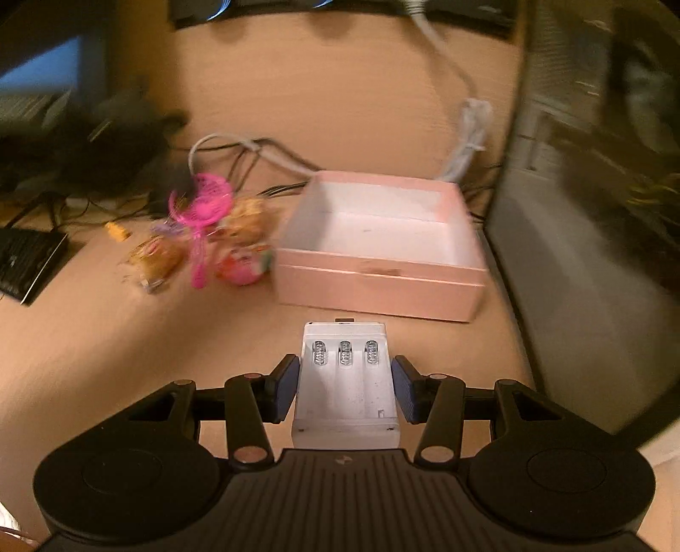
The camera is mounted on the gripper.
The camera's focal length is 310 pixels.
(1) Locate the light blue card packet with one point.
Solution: I can't find the light blue card packet in this picture.
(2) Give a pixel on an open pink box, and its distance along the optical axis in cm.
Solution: x=382, y=259, 28 cm
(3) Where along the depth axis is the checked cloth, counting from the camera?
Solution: I can't spot any checked cloth.
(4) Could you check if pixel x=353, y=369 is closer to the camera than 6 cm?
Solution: no
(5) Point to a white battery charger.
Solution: x=346, y=382
